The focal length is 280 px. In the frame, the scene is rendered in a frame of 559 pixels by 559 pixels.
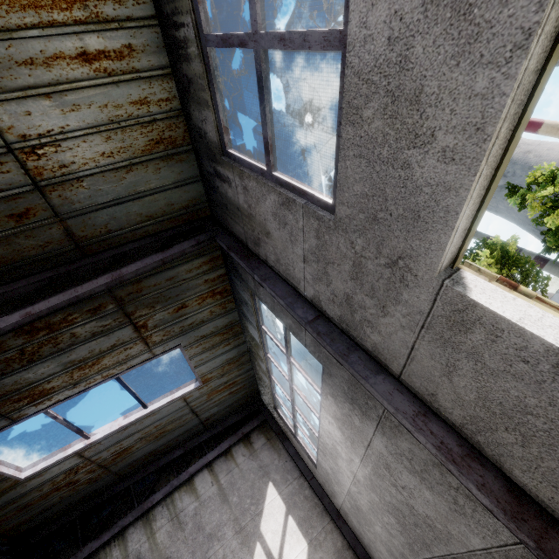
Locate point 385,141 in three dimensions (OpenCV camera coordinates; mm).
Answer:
(620, -809, 1633)

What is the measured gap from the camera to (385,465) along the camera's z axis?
3.75 metres

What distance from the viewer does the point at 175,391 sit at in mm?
7816

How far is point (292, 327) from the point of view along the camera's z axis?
4.31 m

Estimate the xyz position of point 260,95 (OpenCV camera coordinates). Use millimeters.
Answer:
(-167, -1636, 2486)

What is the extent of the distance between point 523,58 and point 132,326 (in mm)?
6301

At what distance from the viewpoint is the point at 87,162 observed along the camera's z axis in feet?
12.4

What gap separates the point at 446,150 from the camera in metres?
1.39

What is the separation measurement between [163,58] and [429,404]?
4.91m

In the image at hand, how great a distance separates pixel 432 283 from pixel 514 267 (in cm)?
2518

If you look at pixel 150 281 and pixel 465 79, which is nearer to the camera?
pixel 465 79

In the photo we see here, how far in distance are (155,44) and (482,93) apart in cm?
391

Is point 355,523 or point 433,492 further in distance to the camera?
point 355,523

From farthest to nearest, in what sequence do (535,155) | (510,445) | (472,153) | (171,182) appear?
1. (535,155)
2. (171,182)
3. (510,445)
4. (472,153)

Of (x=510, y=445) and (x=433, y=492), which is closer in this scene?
(x=510, y=445)

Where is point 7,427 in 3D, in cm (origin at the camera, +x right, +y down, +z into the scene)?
(-537, 292, 551)

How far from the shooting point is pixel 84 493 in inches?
322

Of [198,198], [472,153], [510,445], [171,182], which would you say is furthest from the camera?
[198,198]

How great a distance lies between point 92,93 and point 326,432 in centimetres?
642

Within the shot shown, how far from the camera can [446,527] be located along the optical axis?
315 centimetres

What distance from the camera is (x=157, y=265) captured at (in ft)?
14.0

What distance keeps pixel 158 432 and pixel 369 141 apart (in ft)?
31.2

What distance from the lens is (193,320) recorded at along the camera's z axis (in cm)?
644
